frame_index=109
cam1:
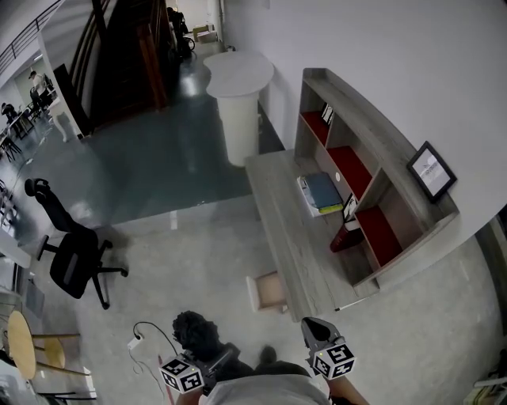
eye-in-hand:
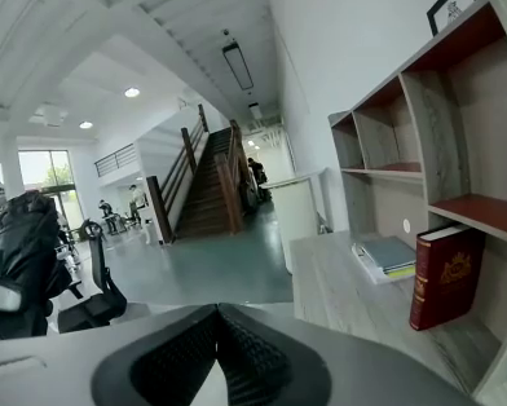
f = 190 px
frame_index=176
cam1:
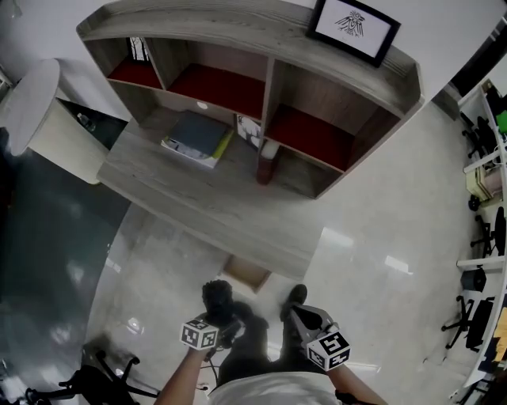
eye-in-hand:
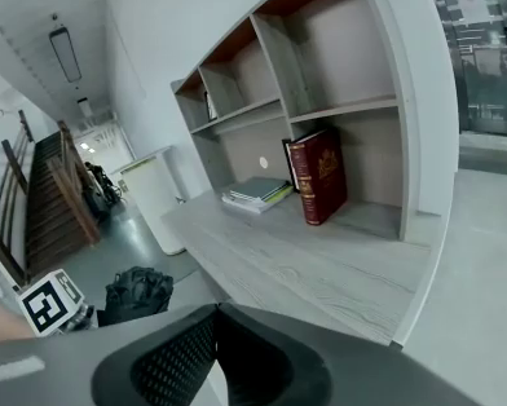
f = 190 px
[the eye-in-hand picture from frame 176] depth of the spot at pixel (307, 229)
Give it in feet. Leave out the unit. 1.7
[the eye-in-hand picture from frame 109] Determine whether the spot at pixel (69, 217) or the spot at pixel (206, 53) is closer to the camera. spot at pixel (206, 53)
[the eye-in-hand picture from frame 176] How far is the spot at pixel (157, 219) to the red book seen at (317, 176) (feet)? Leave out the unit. 4.0
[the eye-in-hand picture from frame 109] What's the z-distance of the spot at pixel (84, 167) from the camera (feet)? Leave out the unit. 13.1
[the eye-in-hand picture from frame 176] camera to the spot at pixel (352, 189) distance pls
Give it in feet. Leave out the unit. 1.9
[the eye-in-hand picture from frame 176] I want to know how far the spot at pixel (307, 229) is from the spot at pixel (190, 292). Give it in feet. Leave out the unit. 3.1
